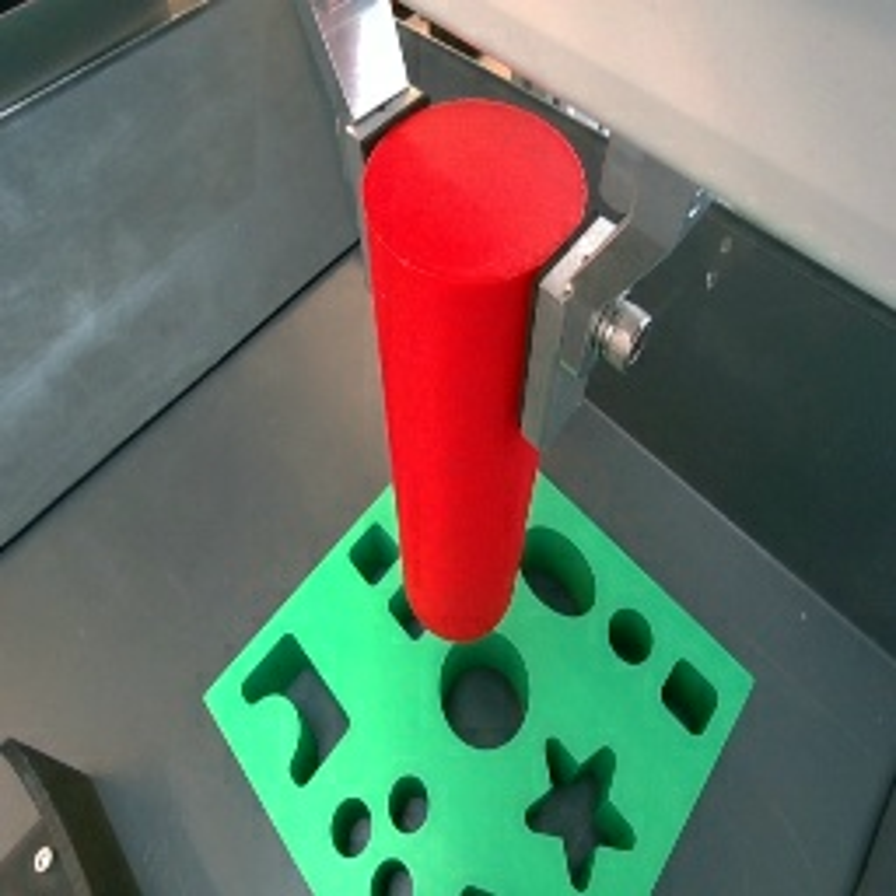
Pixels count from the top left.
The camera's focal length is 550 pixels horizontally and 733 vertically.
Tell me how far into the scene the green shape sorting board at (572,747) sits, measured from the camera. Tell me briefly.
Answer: Estimated at 29.7 centimetres.
